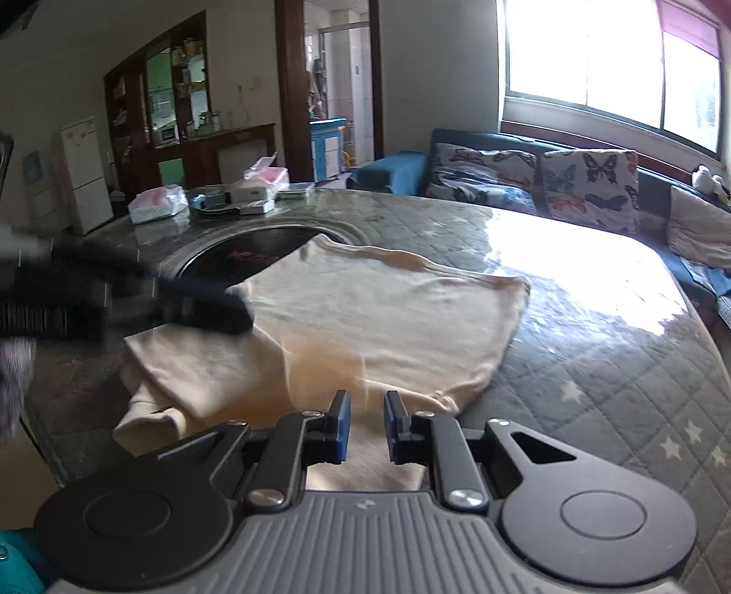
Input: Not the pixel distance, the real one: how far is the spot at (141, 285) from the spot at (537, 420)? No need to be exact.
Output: 0.3m
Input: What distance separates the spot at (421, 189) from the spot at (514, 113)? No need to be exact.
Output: 1.2m
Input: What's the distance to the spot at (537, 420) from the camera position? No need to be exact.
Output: 0.2m
